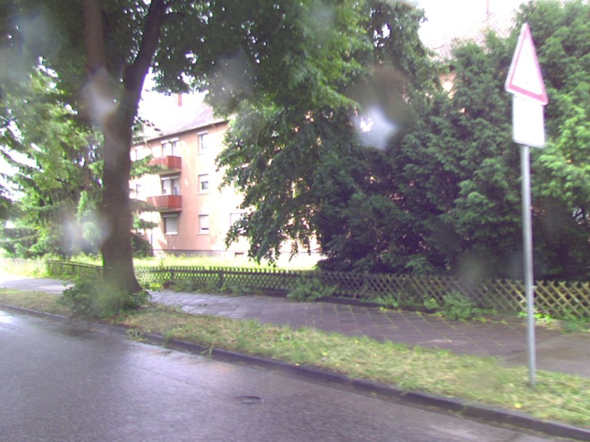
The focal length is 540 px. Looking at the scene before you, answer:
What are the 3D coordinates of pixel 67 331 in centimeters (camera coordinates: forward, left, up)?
(1107, 451, -215)

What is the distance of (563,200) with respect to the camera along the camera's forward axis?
30.7 feet

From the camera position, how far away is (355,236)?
1299cm

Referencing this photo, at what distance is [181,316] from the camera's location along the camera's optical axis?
10194mm

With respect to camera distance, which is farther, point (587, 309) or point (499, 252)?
point (499, 252)

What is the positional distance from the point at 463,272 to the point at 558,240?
1937 millimetres

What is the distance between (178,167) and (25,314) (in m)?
27.8

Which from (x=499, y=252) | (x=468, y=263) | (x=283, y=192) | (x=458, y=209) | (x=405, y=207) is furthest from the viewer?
(x=283, y=192)

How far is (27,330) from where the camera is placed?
10142mm

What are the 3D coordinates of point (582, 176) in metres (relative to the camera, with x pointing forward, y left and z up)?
(7.91, -4.38, 0.65)

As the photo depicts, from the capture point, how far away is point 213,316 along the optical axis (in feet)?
33.9

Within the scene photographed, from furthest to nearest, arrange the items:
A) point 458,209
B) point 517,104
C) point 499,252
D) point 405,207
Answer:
point 405,207 → point 458,209 → point 499,252 → point 517,104

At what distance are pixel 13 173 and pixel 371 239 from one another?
30.2 meters

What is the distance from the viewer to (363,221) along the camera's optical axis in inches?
498

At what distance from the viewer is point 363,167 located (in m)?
15.1

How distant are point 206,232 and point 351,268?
2785 centimetres

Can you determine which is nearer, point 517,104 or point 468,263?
point 517,104

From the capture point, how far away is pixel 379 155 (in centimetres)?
1337

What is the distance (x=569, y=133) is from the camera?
848 cm

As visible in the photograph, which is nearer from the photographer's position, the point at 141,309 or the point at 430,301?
the point at 430,301

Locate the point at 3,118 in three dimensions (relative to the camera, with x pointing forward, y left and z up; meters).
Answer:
(21.31, 10.88, 3.74)

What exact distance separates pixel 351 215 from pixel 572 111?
213 inches

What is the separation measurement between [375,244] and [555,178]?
514 cm
